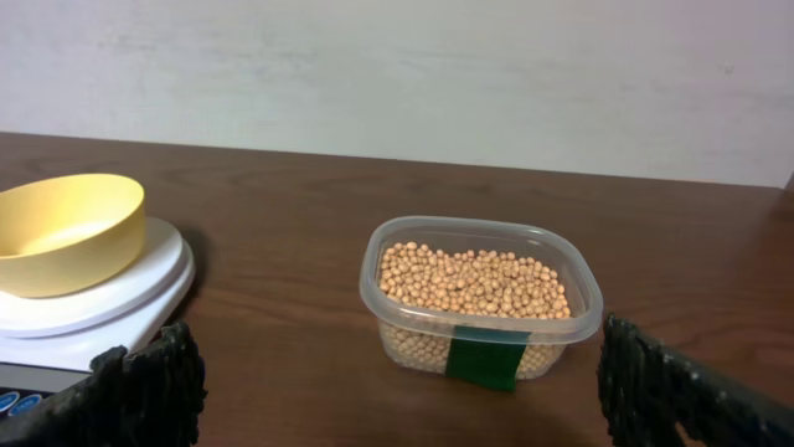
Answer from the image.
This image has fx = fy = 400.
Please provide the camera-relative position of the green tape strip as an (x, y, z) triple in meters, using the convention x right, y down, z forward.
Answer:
(0.061, 0.094, 0.268)
